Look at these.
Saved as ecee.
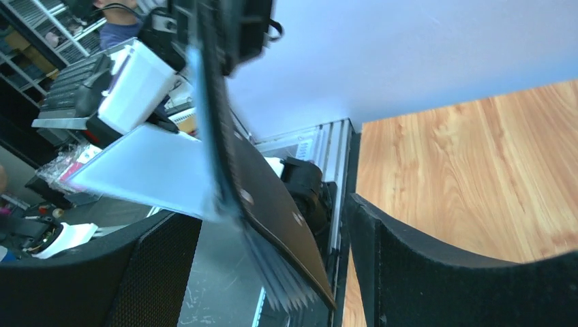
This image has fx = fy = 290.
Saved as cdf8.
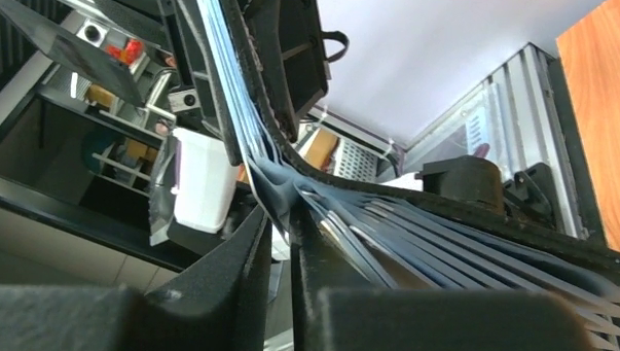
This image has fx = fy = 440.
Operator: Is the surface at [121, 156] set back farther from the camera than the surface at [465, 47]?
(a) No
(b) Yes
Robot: (b)
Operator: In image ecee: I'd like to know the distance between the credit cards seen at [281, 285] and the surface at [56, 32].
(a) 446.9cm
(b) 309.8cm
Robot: (a)
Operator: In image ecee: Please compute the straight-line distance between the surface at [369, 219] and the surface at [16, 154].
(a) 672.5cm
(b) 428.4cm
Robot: (b)
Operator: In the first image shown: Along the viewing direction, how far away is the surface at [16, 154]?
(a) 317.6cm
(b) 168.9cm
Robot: (a)
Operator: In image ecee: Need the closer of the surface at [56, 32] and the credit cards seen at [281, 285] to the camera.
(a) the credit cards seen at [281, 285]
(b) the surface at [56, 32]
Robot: (a)
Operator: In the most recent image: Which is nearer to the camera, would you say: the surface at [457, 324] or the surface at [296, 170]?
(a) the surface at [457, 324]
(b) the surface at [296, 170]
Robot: (a)
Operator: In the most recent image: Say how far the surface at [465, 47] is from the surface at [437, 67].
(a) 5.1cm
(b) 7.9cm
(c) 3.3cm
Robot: (a)
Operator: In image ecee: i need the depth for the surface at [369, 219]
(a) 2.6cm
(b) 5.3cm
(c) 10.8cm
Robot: (c)
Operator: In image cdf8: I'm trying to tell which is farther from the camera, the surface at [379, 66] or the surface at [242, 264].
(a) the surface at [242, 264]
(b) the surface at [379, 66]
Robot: (b)
